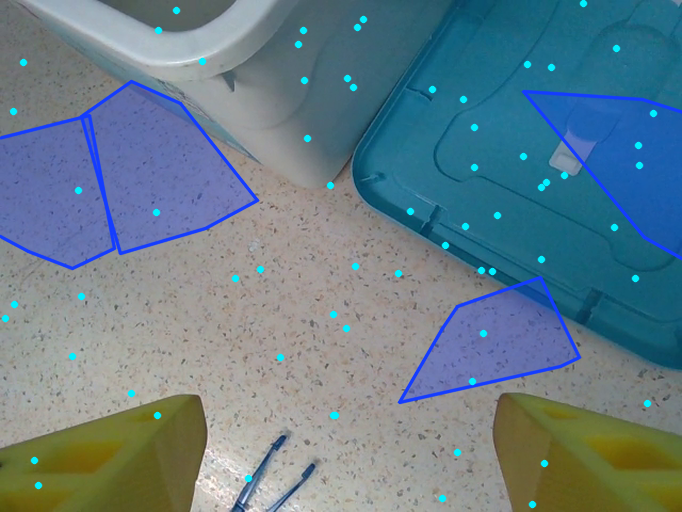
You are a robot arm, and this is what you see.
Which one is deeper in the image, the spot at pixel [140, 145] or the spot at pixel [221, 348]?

The spot at pixel [140, 145].

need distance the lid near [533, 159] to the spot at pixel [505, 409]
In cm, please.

22.4 cm.

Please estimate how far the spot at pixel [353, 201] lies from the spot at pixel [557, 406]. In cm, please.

22.8 cm.

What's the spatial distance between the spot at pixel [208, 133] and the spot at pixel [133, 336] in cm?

16.4 cm.

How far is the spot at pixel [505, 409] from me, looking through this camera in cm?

8.8 cm.

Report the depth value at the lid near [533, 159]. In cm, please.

26.9 cm.

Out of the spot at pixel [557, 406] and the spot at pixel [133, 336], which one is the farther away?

The spot at pixel [133, 336].

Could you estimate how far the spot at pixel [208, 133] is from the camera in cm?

32.6 cm.

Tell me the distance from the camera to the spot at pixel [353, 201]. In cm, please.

29.4 cm.

